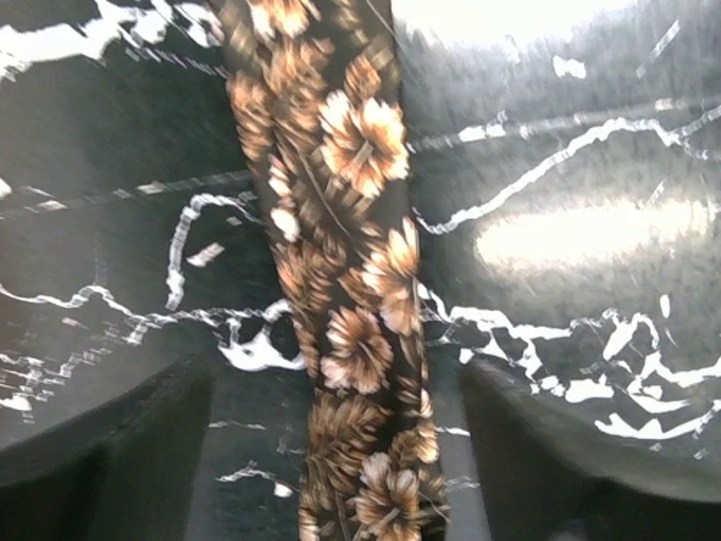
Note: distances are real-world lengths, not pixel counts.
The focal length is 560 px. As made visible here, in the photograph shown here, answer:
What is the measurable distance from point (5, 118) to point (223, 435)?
11.8 cm

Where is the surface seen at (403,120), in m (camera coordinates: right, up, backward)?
(0.012, 0.041, -0.154)

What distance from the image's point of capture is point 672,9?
146mm

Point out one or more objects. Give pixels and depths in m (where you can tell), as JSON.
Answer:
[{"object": "table", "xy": [635, 121], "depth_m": 0.155}, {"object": "tie", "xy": [353, 279]}]

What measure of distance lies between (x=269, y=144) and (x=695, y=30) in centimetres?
11.4

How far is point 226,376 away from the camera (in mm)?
183

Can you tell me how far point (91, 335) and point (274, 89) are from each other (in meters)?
0.10

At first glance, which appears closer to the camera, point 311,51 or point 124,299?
point 311,51

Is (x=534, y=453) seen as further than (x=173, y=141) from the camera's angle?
No

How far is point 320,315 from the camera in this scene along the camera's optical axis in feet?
0.52

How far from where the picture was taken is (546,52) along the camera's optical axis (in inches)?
5.89

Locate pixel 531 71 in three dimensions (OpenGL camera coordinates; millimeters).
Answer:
(45, 52, -151)

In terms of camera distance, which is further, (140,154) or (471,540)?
(471,540)

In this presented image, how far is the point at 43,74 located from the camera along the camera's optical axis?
0.15 meters

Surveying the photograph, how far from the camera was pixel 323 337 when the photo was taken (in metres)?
0.16

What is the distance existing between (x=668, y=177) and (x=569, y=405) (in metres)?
0.08

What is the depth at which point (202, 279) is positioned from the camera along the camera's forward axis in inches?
6.78

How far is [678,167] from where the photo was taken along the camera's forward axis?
0.16 meters
